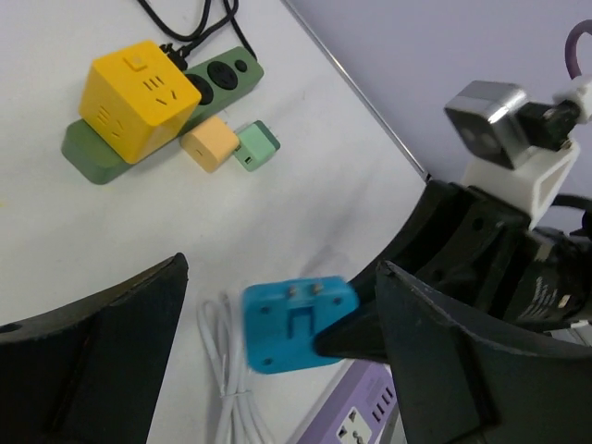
From the camera's view, is it false that the green power strip is to the right of the gripper?
Options: no | yes
Answer: yes
If the yellow cube at (139,102) swapped spots with whatever lies at the centre of the frame, would the yellow cube at (139,102) head right or left?
Options: left | right
Answer: right
